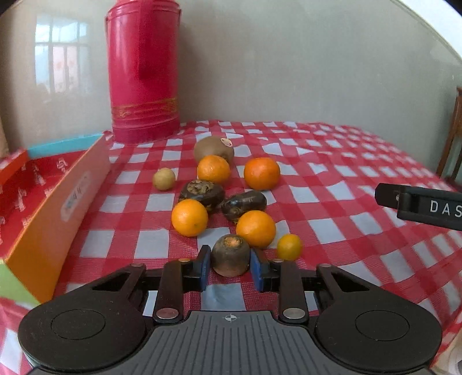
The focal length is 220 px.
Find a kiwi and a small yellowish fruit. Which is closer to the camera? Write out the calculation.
Kiwi: pixel (212, 145), depth ≈ 26.9 cm
Small yellowish fruit: pixel (164, 177), depth ≈ 23.2 cm
Depths: 23.2 < 26.9
Closer: small yellowish fruit
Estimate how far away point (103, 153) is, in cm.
25.0
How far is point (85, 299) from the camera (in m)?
0.058
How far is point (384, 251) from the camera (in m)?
0.167
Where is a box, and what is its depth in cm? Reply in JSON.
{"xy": [50, 184], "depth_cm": 23.9}
